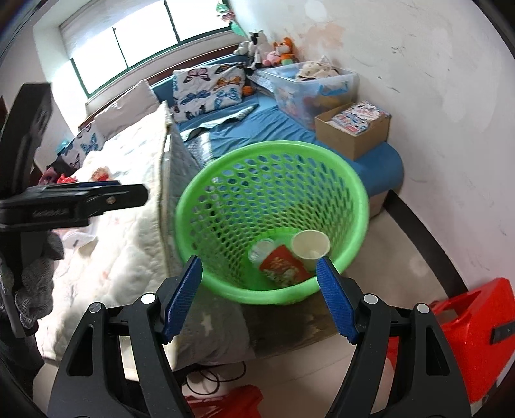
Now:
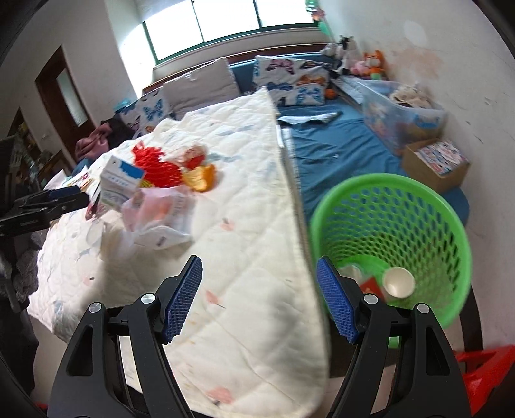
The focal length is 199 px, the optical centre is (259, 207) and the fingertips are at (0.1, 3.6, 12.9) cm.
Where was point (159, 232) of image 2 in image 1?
[74, 236]
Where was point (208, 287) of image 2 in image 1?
[103, 268]
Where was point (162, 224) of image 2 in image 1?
[77, 231]
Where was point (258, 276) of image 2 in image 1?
[129, 251]
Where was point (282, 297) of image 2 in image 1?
[141, 262]
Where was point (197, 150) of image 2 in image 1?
[101, 171]
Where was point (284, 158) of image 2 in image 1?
[162, 159]
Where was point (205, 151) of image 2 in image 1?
[108, 171]
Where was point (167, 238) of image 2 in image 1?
[79, 240]
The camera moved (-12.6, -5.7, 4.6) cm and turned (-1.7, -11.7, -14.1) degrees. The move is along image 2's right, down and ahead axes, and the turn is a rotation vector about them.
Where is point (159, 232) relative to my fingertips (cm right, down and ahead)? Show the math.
In image 1: (74, 236)
Lens distortion: too large to triangulate
Estimated depth ≈ 21.3 cm
Right of the camera ≈ -11.8 cm
Down from the camera ≈ 2.9 cm
Offset = (right, down, depth) − fingertips = (-11.8, 2.9, 21.3) − (0.1, 3.6, 12.9) = (-11.9, -0.7, 8.4) cm
Between the fingers? no
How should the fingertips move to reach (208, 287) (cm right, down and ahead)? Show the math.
In image 1: (103, 268)
Lens distortion: large, but it has little effect on this depth
Without the rotation = (103, 268) rotated by (1.7, 11.7, 14.1) degrees = (153, 224)
Disparity in y = 224 − 287 = -63 px
Pixels from centre = 224 − 207 = 17 px
Depth = (focal length × move down − pixels from centre × move ahead) / disparity = (199 × (-5.7) − 17 × 4.6) / (-63) = (-1134.3 − 78.2) / (-63) = -1212.5 / (-63) = 19.2 cm
Right of the camera ≈ -5.3 cm
Down from the camera ≈ 8.4 cm
Offset = (right, down, depth) − fingertips = (-5.3, 8.4, 19.2) − (0.1, 3.6, 12.9) = (-5.4, 4.8, 6.3) cm
Between the fingers? no
